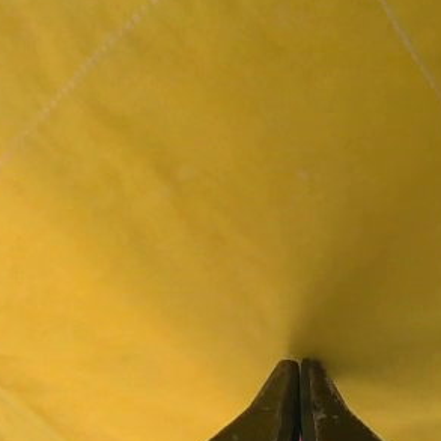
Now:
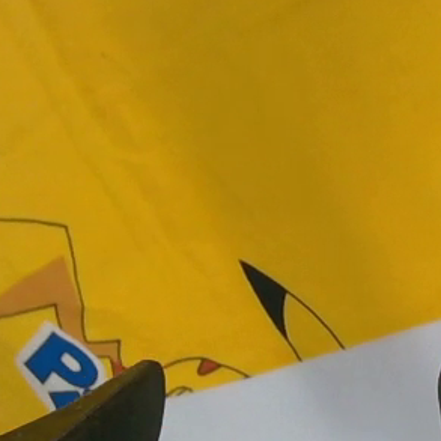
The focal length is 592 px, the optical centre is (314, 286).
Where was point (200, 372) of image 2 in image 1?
out of view
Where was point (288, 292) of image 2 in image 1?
out of view
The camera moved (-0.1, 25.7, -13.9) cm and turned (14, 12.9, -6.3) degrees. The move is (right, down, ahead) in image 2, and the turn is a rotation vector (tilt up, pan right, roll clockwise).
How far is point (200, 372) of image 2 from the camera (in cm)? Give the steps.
In image 1: out of view, so can't triangulate
Depth by eye: about 43.1 cm
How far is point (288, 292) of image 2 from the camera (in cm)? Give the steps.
In image 1: out of view, so can't triangulate
Depth by eye: about 37.9 cm
